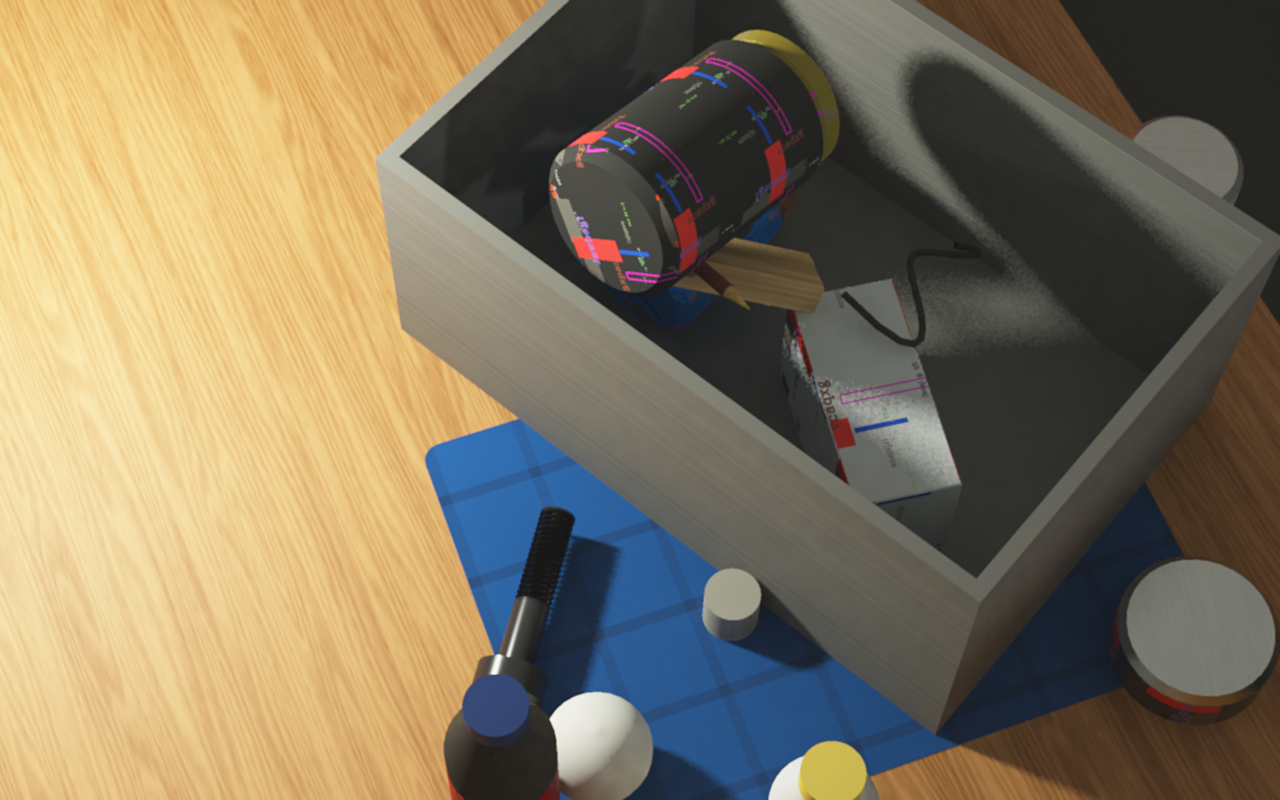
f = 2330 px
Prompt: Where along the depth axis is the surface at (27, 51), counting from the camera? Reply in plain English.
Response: The surface at (27, 51) has a depth from the camera of 1.42 metres.

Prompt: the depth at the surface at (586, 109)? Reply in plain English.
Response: The camera depth at the surface at (586, 109) is 1.34 metres.

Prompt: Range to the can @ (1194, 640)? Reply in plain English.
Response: Along the camera's viewing axis, the can @ (1194, 640) is 1.21 metres out.

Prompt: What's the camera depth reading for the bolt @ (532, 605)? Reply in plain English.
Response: The bolt @ (532, 605) is at a depth of 1.22 metres.

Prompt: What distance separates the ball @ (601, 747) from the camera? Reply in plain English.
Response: From where the picture was taken, the ball @ (601, 747) is about 1.15 metres away.

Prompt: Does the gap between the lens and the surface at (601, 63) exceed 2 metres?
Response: no

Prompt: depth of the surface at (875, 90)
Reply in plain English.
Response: The camera sees the surface at (875, 90) at a depth of 1.31 metres.

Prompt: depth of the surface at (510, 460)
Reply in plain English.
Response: The surface at (510, 460) lies at roughly 1.29 metres from the camera.

